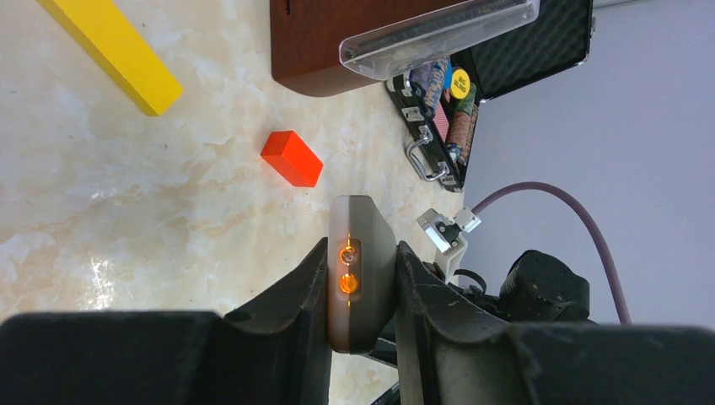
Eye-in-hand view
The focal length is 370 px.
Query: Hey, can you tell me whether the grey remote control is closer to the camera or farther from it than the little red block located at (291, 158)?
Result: Closer.
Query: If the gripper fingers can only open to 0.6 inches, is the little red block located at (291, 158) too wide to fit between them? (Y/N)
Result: Y.
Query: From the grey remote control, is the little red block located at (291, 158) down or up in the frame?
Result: Up.
